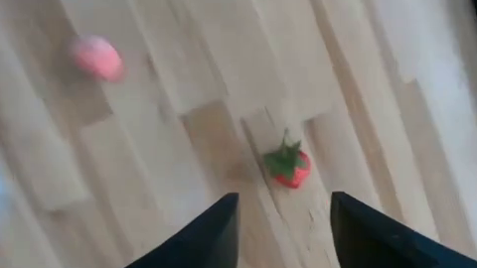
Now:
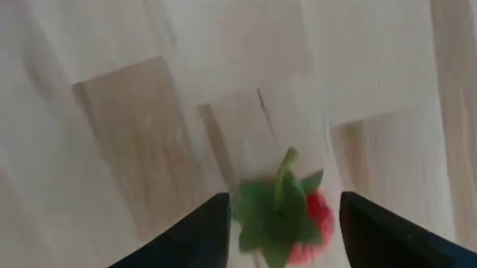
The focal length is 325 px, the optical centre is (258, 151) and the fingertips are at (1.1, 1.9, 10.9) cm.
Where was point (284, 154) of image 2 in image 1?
[281, 137]
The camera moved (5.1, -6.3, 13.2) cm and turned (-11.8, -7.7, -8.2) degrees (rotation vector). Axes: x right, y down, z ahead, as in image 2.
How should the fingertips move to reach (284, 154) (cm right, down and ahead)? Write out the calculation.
Same point in image 1: (281, 137)
Lens distortion: small
Without the rotation = (281, 137) rotated by (11.8, 7.7, 8.2) degrees = (334, 74)
Shift in y = 74 - 154 = -80 px
Pixels from centre = 74 - 151 = -77 px
Depth = (focal length * move down - pixels from centre * move ahead) / shift = (325 * (-6.3) - (-77) * 13.2) / (-80) = (-2047.5 - (-1016.4)) / (-80) = -1031.1 / (-80) = 12.9 cm
Right of the camera = (x - centre x) * depth / focal length = (284 - 258) * 12.9 / 325 = 1.0 cm
Down from the camera = (y - centre y) * depth / focal length = (154 - 151) * 12.9 / 325 = 0.1 cm
Offset = (right, down, depth) - fingertips = (1.0, 0.1, 12.9) - (1.1, 1.9, 10.9) = (-0.1, -1.8, 2.0) cm
Between the fingers? no
